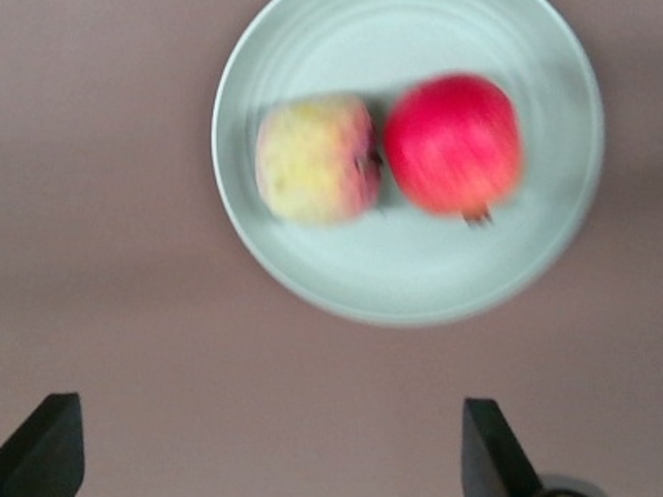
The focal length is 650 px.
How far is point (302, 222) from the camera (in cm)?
37.4
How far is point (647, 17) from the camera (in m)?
0.365
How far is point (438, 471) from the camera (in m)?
0.462
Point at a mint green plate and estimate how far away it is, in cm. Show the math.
Location: (380, 20)
Opposite edges: (212, 135), (602, 135)
Apparent size = 602 − 212 = 390 px
Real size ≈ 22.2 cm
Depth = focal length × real size / apparent size = 650 × 22.2 / 390 = 37.0 cm
